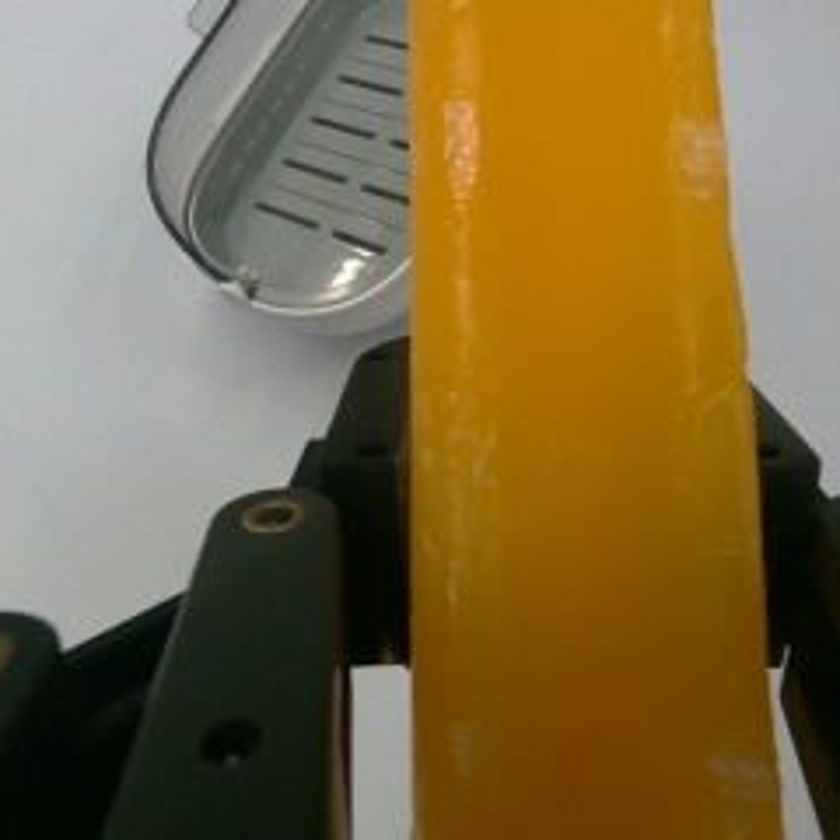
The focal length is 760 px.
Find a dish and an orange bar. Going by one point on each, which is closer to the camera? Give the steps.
Dish: at (292, 173), depth ≈ 22.9 cm
Orange bar: at (582, 435), depth ≈ 7.3 cm
Depths: 7.3 < 22.9
Closer: orange bar
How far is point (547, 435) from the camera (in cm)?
7.3
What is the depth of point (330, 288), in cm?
20.8
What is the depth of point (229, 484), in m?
0.237
